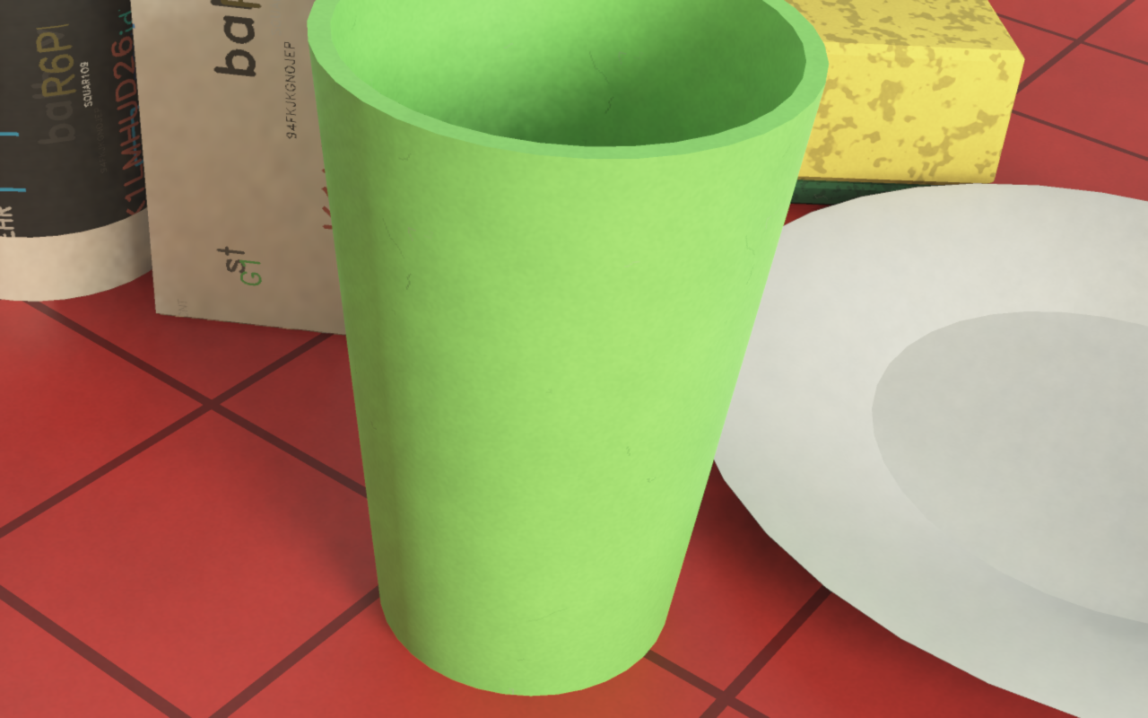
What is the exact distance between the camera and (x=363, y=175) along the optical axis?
210 mm

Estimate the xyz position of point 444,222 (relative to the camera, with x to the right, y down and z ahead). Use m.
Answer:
(-0.016, -0.017, 0.204)

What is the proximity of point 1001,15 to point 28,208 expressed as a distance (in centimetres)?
29.7

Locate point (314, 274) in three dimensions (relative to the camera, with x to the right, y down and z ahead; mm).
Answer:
(-51, -17, 327)

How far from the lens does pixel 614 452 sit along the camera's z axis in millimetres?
228

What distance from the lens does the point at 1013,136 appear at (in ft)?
1.414

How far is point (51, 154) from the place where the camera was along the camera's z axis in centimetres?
32.0

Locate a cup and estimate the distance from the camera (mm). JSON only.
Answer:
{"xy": [550, 300], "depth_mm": 208}

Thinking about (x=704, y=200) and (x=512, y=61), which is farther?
(x=512, y=61)

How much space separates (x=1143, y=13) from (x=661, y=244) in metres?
0.352

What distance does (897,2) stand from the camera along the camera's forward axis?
0.392 metres

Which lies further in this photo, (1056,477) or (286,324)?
(286,324)

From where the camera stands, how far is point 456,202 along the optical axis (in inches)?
7.94

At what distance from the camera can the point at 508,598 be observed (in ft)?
0.806

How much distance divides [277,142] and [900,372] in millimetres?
130

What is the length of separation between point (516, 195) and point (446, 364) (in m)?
0.031

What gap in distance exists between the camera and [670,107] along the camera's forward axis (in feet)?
0.836
